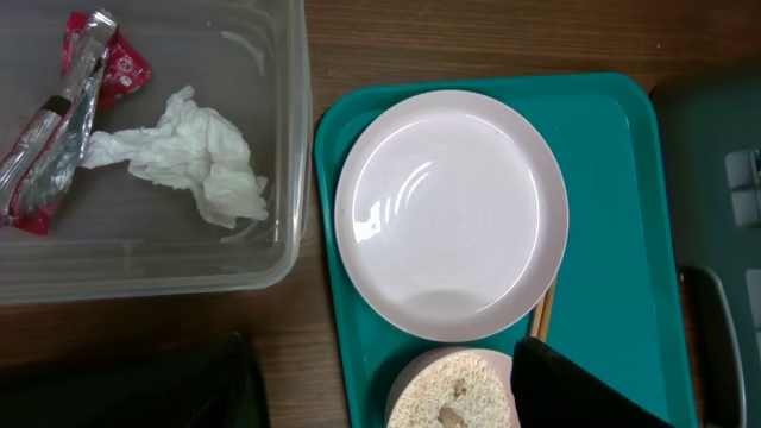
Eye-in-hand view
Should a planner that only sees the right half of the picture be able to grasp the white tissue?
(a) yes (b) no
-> b
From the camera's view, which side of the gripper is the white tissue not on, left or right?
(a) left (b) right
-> b
